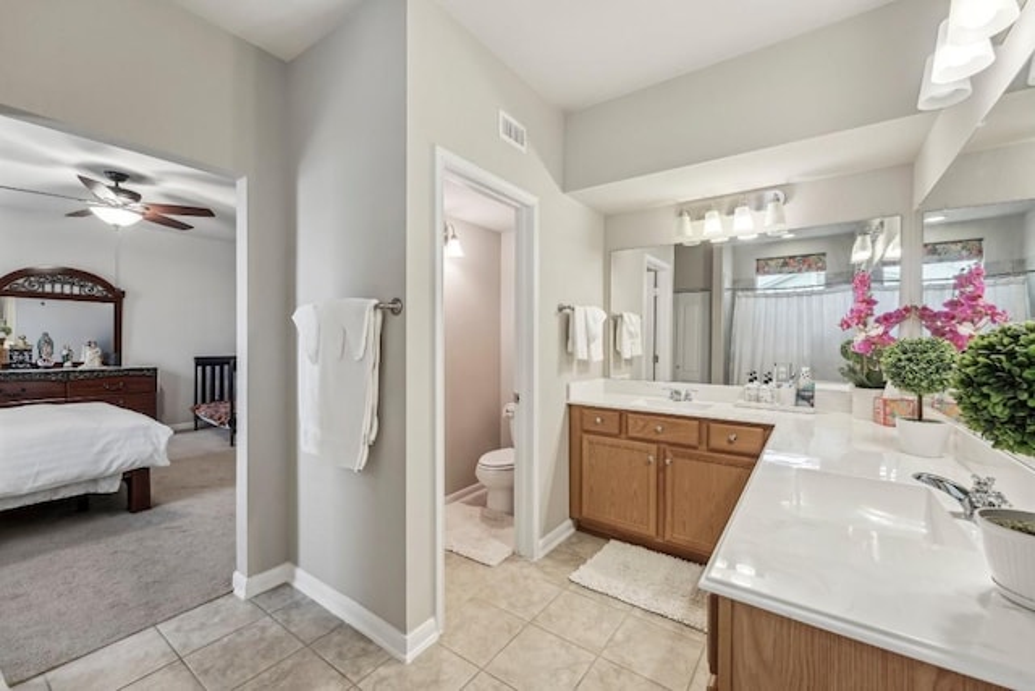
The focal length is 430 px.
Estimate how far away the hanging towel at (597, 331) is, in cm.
283.2
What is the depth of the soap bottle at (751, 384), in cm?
257.8
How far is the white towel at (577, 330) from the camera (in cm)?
271.5
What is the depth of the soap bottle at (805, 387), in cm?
238.5
